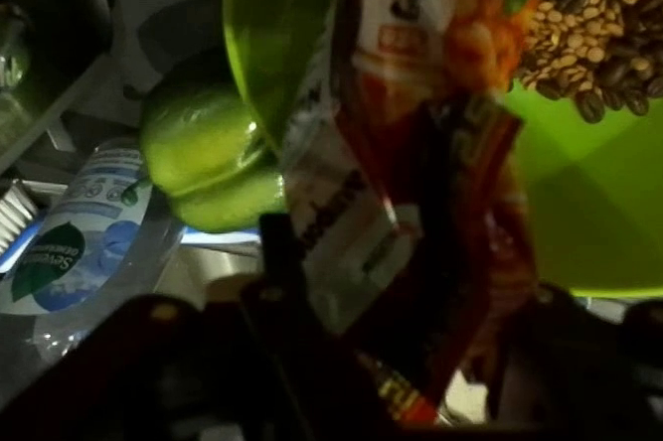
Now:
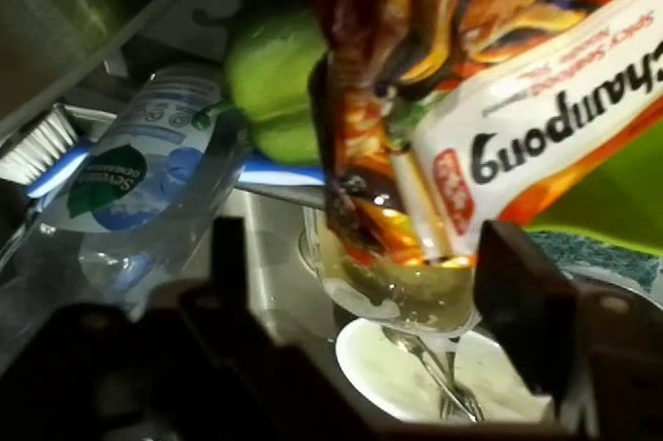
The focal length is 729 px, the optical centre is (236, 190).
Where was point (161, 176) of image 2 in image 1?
[99, 252]
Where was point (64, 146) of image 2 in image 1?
[23, 221]
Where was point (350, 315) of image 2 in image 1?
hidden
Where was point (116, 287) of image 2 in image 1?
hidden
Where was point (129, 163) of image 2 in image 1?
[69, 241]
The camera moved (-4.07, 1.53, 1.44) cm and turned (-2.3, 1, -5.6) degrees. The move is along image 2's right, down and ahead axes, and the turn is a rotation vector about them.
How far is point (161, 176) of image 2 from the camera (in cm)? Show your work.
In image 1: (99, 252)
Lens distortion: small
Without the rotation = (99, 252) rotated by (2.3, -1, 5.6) degrees = (82, 209)
Disparity in x = 82 - 161 = -79 px
Pixels from centre = 82 - 236 = -154 px
Depth = (focal length × move right - pixels from centre × move ahead) / disparity = (729 × (-4.07) - (-154) × 1.44) / (-79) = (-2967.03 - (-221.76)) / (-79) = -2745.27 / (-79) = 34.8 cm
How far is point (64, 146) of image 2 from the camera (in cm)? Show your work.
In image 1: (23, 221)
Lens distortion: small
Without the rotation = (23, 221) rotated by (2.3, -1, 5.6) degrees = (9, 170)
Disparity in x = 9 - 64 = -55 px
Pixels from centre = 9 - 236 = -227 px
Depth = (focal length × move right - pixels from centre × move ahead) / disparity = (729 × (-4.07) - (-227) × 1.44) / (-55) = (-2967.03 - (-326.88)) / (-55) = -2640.15 / (-55) = 48.0 cm
